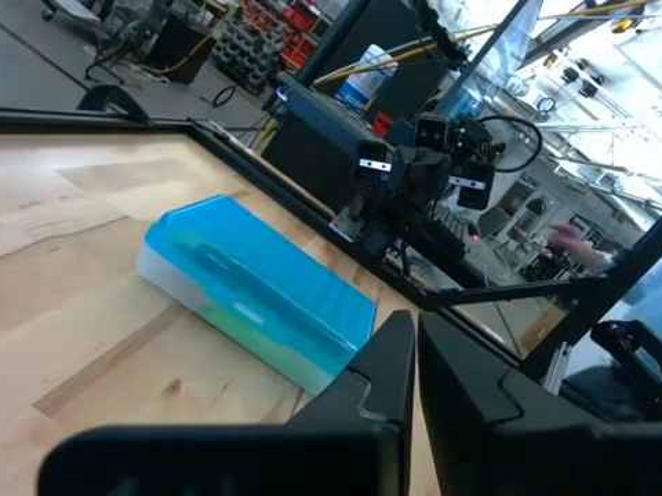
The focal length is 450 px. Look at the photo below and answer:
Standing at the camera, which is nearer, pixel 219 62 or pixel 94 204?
pixel 94 204

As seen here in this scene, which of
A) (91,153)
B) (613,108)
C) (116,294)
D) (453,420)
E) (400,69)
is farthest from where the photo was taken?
(613,108)

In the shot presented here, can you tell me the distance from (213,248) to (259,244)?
56 mm

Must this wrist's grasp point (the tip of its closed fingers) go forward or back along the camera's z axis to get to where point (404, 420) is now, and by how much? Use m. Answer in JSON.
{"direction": "back", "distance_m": 0.048}

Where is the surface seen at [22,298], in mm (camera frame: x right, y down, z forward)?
(-186, 31, 289)

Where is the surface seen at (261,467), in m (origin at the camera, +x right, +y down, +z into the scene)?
(-0.005, 0.018, 0.036)

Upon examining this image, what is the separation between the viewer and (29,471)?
8.32 inches

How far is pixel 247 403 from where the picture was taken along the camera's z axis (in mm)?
313

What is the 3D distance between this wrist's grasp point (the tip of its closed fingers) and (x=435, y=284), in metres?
0.65

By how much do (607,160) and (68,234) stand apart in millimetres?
3577

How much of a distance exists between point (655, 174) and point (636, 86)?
0.65 meters

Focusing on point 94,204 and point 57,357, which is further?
point 94,204

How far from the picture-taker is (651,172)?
117.48 inches

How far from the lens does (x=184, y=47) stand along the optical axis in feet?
11.49

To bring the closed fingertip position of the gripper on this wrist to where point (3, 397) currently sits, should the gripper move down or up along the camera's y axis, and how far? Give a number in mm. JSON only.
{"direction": "down", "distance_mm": 53}

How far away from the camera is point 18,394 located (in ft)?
0.78

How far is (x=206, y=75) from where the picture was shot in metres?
3.70

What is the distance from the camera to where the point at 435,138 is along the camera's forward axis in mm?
578

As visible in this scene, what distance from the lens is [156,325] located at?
0.33 m

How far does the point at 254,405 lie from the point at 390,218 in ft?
1.57

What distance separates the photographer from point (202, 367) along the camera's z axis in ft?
1.04

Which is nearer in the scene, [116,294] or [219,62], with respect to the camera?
[116,294]

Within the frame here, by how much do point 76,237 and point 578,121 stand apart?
3.51 m

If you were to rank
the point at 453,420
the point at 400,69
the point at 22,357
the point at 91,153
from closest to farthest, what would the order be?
the point at 453,420
the point at 22,357
the point at 91,153
the point at 400,69

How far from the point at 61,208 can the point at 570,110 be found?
3.49 metres

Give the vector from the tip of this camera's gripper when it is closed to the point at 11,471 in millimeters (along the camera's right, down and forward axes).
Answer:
(-161, 79, 101)

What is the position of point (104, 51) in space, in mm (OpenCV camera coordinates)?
(-1710, -1494, 3572)
